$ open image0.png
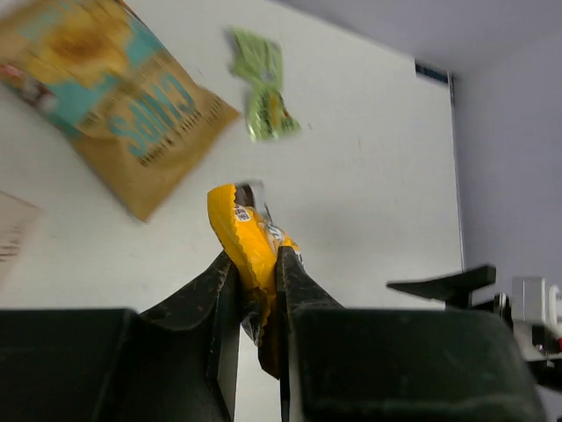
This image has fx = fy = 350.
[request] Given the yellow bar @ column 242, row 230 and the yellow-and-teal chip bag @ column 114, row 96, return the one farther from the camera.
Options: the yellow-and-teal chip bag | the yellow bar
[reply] the yellow-and-teal chip bag
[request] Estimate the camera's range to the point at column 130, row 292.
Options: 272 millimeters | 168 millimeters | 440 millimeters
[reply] 440 millimeters
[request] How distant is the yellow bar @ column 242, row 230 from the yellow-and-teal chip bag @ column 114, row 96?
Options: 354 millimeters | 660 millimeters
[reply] 354 millimeters
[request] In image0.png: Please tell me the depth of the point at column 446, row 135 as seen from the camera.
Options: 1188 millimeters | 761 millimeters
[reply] 761 millimeters
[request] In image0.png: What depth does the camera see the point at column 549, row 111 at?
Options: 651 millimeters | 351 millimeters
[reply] 651 millimeters
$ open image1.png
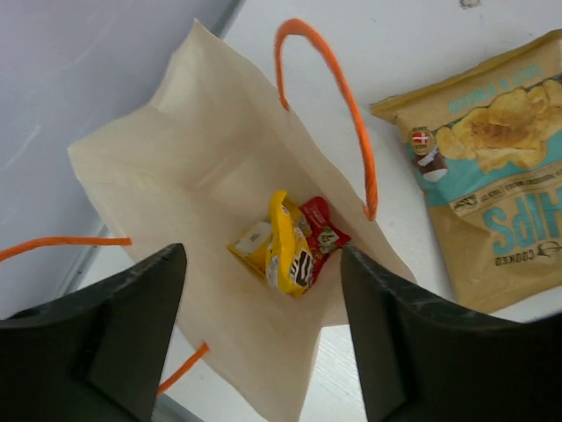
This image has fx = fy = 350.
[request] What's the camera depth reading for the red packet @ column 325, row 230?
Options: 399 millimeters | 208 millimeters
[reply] 399 millimeters
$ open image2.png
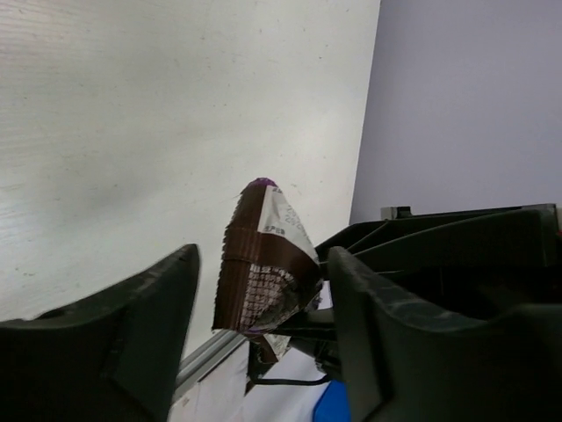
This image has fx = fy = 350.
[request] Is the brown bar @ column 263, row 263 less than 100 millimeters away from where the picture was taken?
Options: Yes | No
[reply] No
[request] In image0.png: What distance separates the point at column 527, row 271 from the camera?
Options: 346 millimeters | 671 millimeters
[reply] 671 millimeters
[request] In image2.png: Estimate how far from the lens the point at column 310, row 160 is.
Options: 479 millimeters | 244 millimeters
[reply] 479 millimeters
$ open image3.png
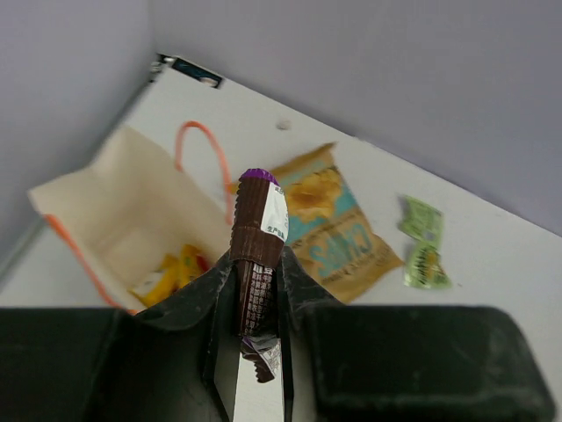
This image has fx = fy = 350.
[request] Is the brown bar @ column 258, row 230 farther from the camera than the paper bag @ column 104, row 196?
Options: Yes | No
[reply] No
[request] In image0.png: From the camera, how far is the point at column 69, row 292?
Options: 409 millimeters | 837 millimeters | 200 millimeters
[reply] 409 millimeters
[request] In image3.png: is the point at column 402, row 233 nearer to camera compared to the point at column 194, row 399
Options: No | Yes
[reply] No
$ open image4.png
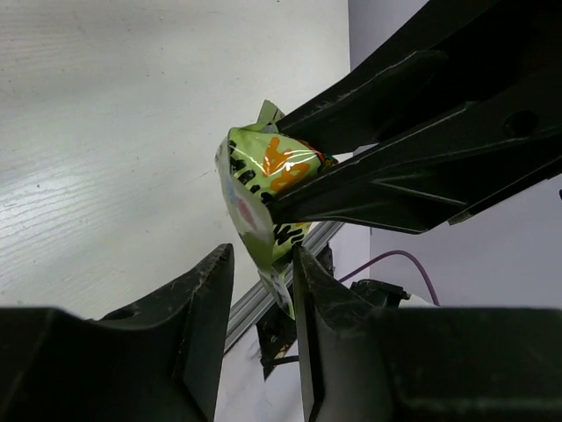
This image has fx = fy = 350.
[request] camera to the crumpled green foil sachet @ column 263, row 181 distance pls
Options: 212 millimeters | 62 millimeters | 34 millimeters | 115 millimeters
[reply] 115 millimeters
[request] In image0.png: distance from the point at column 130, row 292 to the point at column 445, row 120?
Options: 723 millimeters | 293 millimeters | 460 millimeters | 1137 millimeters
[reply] 723 millimeters
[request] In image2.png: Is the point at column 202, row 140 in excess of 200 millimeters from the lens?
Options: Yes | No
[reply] Yes
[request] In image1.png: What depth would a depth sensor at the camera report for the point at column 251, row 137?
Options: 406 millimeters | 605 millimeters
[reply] 406 millimeters
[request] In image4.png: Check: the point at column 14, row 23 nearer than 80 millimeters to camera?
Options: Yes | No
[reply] No
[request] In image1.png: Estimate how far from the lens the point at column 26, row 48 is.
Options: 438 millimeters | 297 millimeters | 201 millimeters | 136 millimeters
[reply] 297 millimeters
